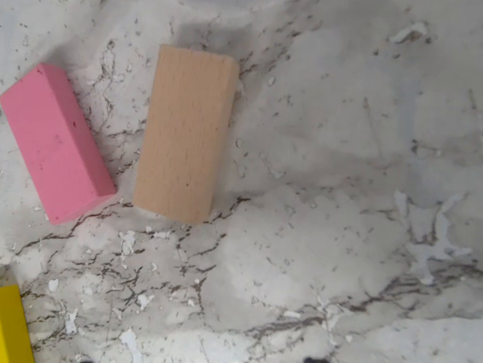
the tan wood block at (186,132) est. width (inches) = 1.3
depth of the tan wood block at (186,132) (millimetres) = 133
